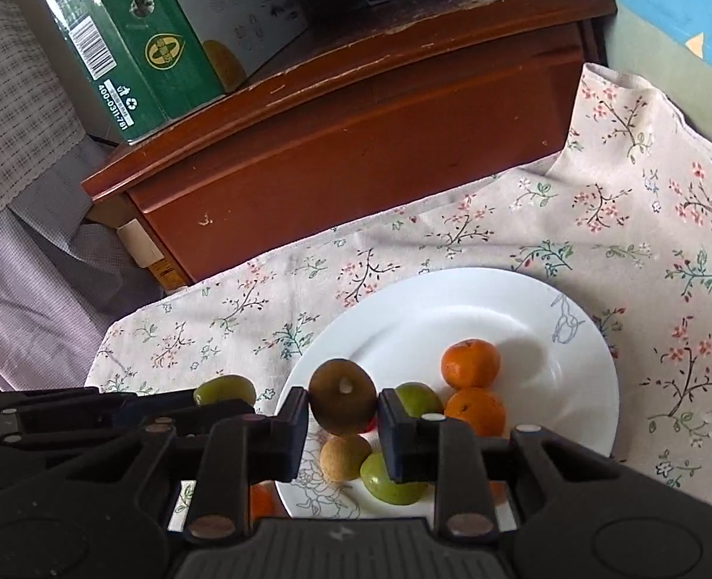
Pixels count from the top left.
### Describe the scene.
A black gripper is in front of a white plate with orange, green and tan fruits on it. The plate sits on a cloth with a floral print. Behind it are a reddish-brown wooden piece of furniture and a green box.

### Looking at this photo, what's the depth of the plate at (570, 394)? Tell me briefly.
The plate at (570, 394) sits about 211 millimeters away.

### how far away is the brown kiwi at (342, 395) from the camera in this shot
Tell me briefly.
141 millimeters.

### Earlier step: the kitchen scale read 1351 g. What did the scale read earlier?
The scale read 1351 g.

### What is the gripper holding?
A round brown fruit

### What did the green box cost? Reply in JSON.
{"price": null, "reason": "can't tell from the photo"}

